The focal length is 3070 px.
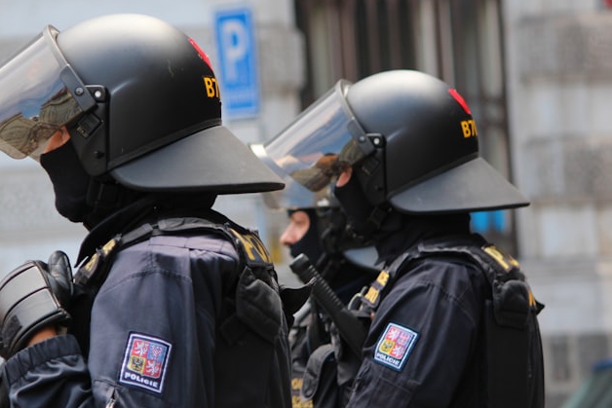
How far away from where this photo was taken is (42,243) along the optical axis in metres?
22.0

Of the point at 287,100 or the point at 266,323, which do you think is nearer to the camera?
the point at 266,323

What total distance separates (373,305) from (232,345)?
250cm

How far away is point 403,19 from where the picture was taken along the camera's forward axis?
78.7ft

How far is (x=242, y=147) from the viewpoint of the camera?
5.58 meters

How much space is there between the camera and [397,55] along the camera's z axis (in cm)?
2391

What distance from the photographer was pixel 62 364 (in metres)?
4.96

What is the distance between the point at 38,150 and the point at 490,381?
1.97m

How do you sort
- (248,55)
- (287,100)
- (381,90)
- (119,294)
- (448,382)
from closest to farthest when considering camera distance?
(119,294) → (448,382) → (381,90) → (248,55) → (287,100)

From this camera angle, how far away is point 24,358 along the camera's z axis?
16.3 feet

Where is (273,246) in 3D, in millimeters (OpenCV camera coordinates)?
(-207, 272, 19469)

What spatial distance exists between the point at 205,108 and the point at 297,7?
18213 millimetres

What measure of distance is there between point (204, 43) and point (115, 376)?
56.5ft

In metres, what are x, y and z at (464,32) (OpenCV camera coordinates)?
(1.25, -1.36, 24.34)

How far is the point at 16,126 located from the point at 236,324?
725 mm

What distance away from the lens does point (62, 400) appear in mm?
4923

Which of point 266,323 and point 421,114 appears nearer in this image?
point 266,323

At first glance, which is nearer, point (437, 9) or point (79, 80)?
point (79, 80)

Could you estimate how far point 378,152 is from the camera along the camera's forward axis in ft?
27.1

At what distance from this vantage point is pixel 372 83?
864 cm

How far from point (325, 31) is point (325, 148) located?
1541cm

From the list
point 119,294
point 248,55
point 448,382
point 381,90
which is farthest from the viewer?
point 248,55

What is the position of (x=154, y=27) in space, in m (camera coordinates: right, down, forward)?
(-0.28, -0.32, 5.63)
